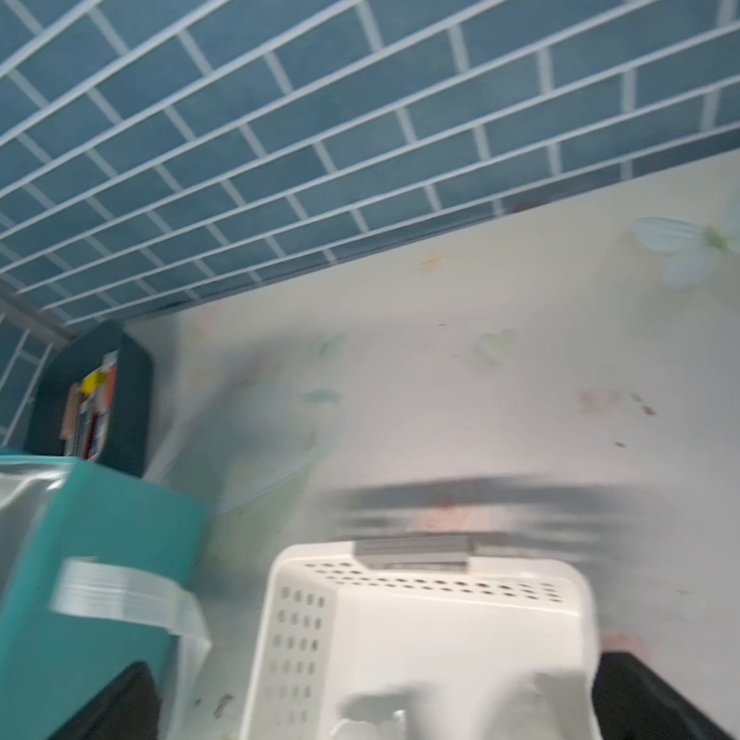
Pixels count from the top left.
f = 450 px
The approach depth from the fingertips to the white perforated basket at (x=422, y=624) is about 18.2 cm.
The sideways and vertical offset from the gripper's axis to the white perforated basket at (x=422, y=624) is 4.0 cm to the right and 20.0 cm down.
